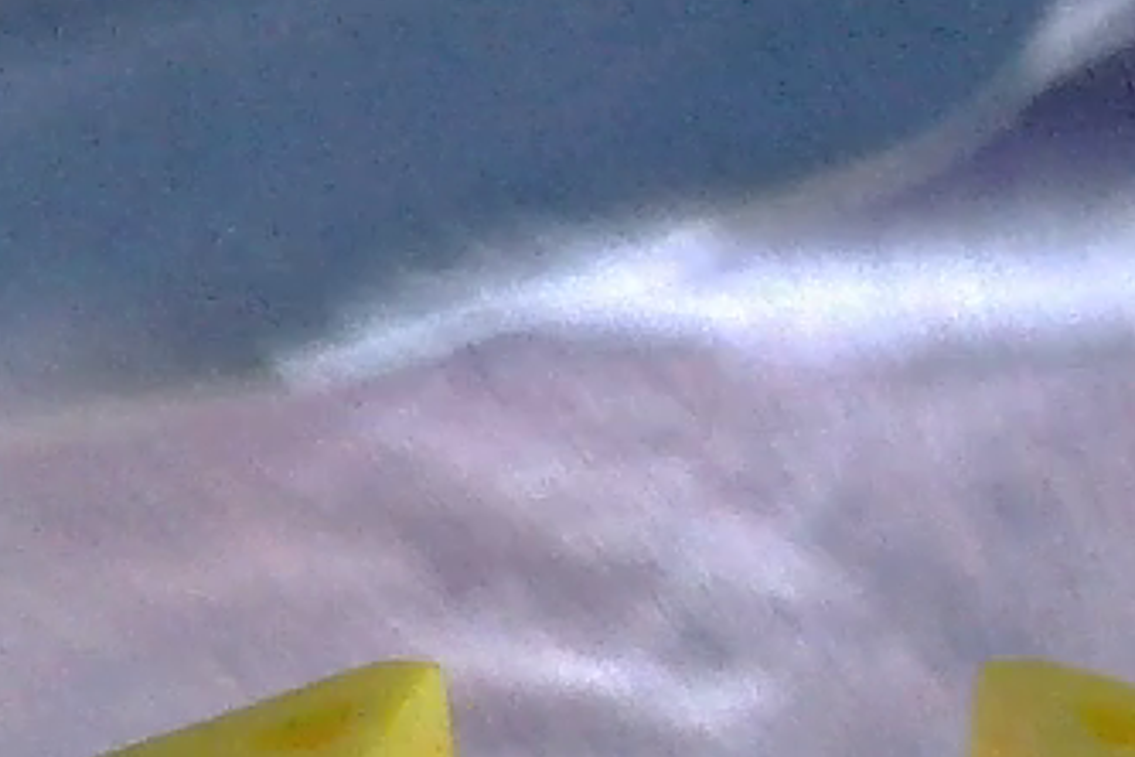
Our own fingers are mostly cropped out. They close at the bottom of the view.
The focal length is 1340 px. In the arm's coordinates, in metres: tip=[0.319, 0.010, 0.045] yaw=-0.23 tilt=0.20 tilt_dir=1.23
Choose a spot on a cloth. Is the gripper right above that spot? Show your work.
Cloth: at (622, 63)
Where the gripper would land: (698, 504)
Offset right in the image ≈ -0.006 m
Offset up in the image ≈ 0.043 m
Image right, in the arm's axes = (cos(yaw), sin(yaw)) = (cos(-0.23), sin(-0.23)) = (0.974, -0.228)
Image up, in the arm's axes = (-sin(yaw), cos(yaw)) = (0.228, 0.974)
Move = offset right × image right + offset up × image up = -0.006 × (0.974, -0.228) + 0.043 × (0.228, 0.974) = (0.004, 0.043) m
New position = tip + move = (0.319, 0.010) + (0.004, 0.043) = (0.323, 0.053) m
Distance to move = √(0.004² + 0.043²) = 0.043 m
Lined up (within 0.02 m)? 0.043 ≥ 0.02, so no
